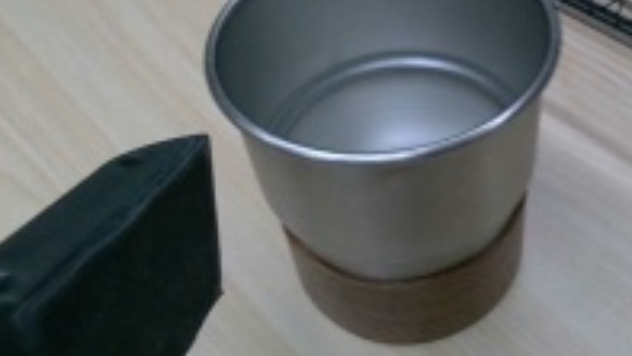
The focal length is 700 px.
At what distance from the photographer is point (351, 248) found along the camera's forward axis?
0.160 m

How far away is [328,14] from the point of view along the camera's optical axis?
19.3 centimetres

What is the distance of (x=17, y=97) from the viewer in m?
0.288

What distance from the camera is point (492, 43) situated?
0.604ft

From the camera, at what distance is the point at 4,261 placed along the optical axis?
2.73 inches

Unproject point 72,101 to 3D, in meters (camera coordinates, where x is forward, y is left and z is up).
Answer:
(0.283, 0.089, 0.030)

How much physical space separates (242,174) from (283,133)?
48 millimetres

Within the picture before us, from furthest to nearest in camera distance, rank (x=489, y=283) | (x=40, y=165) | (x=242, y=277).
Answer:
1. (x=40, y=165)
2. (x=242, y=277)
3. (x=489, y=283)

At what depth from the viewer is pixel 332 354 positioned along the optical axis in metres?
0.199

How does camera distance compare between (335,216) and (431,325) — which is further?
(431,325)

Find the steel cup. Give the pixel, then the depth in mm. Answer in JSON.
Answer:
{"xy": [383, 126], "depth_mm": 216}

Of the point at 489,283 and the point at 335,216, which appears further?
the point at 489,283

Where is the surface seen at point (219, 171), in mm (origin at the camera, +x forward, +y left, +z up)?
(248, 31, 3)

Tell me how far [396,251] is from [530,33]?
62mm

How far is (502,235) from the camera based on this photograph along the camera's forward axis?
17.4 centimetres

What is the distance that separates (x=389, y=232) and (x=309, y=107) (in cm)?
6.7

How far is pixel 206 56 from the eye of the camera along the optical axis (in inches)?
6.24

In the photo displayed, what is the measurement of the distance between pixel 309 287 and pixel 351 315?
0.58 inches
